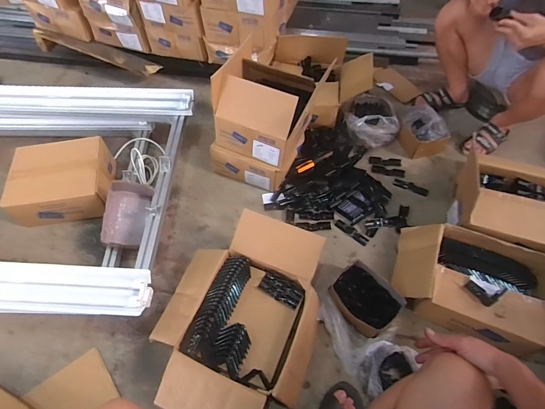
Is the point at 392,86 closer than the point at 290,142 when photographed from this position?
No

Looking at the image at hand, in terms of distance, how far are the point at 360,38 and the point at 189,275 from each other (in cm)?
159.5

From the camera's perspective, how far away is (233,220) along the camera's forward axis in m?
1.213

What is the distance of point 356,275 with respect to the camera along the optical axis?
1.052m

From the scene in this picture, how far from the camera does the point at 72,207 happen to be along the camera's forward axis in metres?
1.100

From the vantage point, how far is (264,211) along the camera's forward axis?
1211 millimetres

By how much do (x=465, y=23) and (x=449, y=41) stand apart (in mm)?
84

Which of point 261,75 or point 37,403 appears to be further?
point 261,75

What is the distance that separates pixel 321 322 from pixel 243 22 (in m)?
1.110

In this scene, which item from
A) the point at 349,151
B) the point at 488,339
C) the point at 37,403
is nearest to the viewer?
the point at 37,403

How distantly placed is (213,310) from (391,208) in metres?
0.759

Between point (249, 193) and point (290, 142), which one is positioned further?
point (249, 193)

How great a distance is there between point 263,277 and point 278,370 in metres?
0.267

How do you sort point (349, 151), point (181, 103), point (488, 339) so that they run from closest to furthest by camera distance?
point (488, 339) < point (181, 103) < point (349, 151)

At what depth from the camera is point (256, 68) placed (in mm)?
1221

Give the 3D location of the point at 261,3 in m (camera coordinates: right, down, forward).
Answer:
(-0.042, -0.705, 1.182)

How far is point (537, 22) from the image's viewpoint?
99.2cm

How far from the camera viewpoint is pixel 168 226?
1.143 metres

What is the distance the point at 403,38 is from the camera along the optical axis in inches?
70.36

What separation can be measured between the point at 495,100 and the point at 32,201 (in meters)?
1.907

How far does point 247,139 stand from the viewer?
1.126m

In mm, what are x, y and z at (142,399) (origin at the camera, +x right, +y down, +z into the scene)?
(-373, 559, 890)

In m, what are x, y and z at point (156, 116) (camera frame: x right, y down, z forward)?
(-0.461, -0.350, 1.288)
